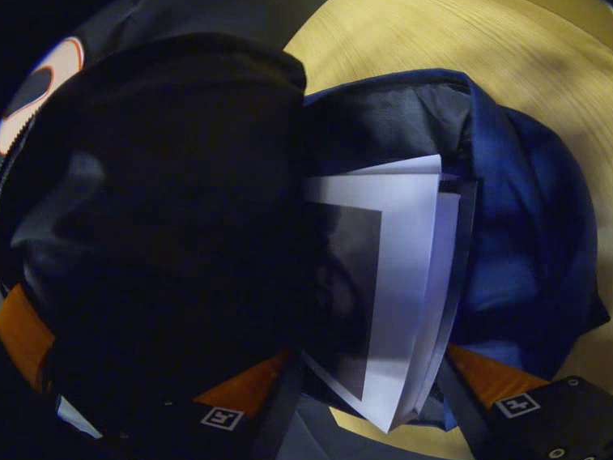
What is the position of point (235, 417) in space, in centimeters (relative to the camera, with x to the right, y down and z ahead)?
(-3.1, 7.6, 6.9)

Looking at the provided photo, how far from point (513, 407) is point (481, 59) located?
23.6 centimetres

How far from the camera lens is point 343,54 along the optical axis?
255mm

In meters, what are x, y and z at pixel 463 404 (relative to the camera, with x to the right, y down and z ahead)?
(0.060, 0.083, 0.069)

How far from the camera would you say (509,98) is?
0.110 metres

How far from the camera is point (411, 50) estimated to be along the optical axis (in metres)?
0.171

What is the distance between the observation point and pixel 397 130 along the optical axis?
0.161 metres

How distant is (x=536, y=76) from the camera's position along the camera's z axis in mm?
87

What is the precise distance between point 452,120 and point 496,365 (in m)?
0.161

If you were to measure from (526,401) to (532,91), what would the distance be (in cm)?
19.2

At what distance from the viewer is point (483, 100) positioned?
105 millimetres

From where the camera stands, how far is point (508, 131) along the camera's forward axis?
0.331 feet

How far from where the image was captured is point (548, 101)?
0.086 metres

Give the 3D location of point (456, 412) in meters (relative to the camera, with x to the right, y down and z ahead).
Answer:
(0.063, 0.095, 0.074)

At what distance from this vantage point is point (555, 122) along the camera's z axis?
0.283ft

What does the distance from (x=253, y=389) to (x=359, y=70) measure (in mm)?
322

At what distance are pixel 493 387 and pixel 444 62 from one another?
0.247 m
